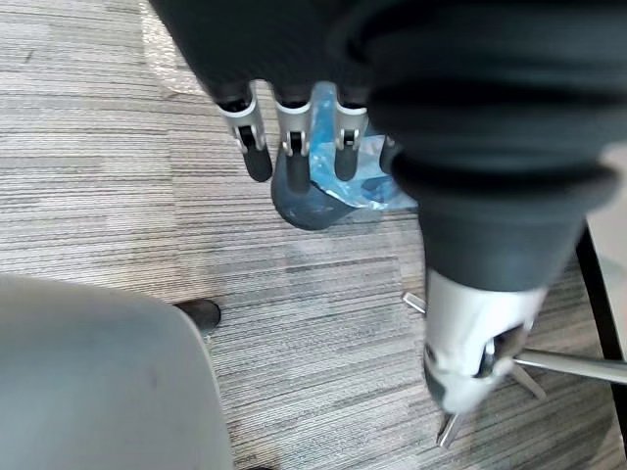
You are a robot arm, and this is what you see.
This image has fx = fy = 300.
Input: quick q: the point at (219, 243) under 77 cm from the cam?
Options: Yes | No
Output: Yes
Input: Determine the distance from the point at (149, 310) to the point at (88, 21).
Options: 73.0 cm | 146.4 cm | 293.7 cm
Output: 73.0 cm
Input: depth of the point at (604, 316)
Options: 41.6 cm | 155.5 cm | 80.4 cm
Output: 80.4 cm
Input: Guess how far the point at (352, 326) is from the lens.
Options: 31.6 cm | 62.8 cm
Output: 62.8 cm
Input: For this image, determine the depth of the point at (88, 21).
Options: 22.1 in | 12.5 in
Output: 22.1 in
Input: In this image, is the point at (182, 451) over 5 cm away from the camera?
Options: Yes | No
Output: Yes
